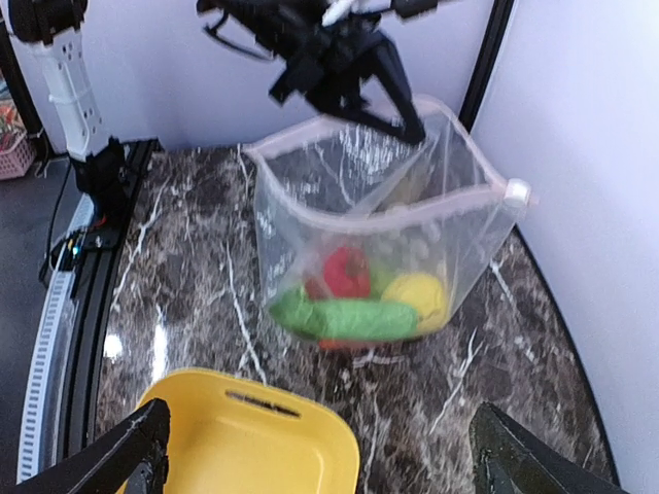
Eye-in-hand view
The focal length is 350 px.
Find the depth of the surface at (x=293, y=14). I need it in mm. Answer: 195 millimeters
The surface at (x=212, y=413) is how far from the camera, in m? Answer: 0.369 meters
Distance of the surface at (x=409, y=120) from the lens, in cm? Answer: 23.6 centimeters
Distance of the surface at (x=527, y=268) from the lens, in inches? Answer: 21.7 inches
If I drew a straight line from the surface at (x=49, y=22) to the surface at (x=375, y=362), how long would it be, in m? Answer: 0.601 meters
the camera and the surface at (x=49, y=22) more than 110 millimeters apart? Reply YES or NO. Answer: YES
